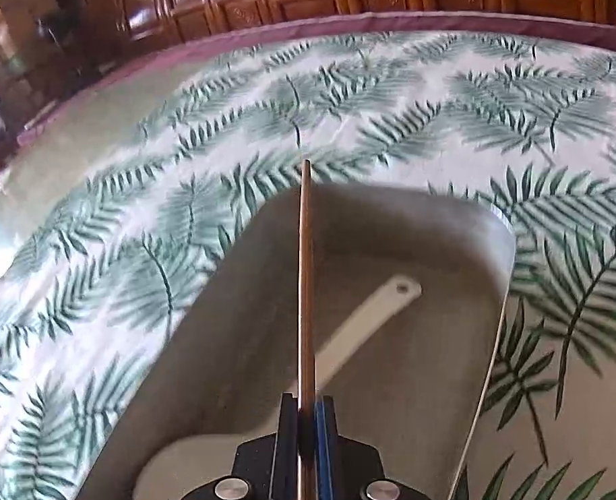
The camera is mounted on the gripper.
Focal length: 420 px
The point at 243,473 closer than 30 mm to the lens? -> no
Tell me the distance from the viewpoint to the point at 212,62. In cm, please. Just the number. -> 63.4
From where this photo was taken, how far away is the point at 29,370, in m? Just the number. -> 0.246
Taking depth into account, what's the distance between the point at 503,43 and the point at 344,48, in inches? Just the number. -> 8.3
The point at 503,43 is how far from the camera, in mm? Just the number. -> 436
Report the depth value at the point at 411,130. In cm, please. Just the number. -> 32.6
